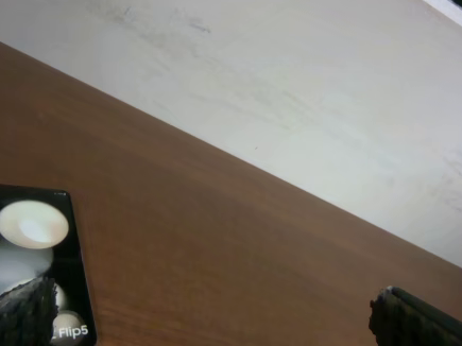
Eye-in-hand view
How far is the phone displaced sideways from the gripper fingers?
15.2 cm to the left

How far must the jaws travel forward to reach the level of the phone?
15.5 cm

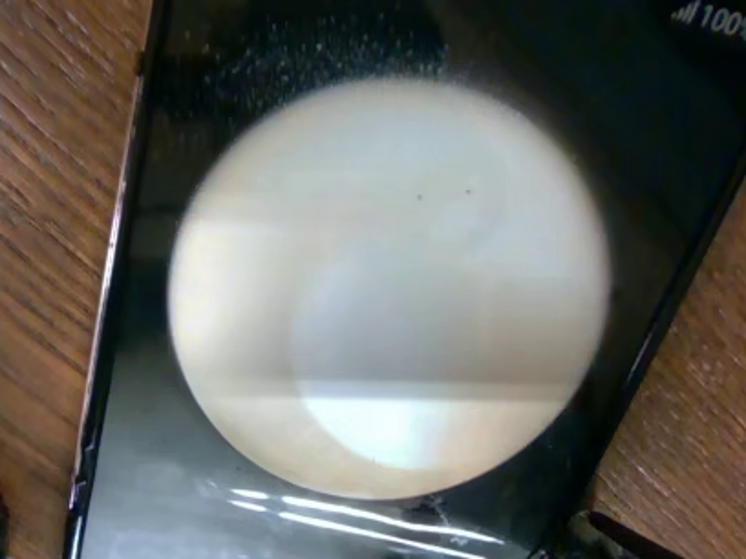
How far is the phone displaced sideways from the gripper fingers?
1.8 cm to the right

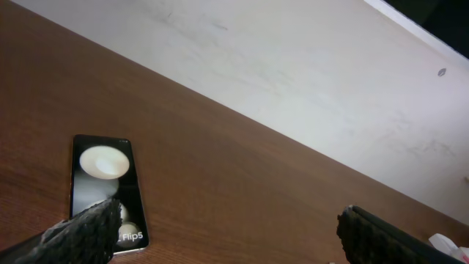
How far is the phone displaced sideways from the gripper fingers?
15.2 cm to the left

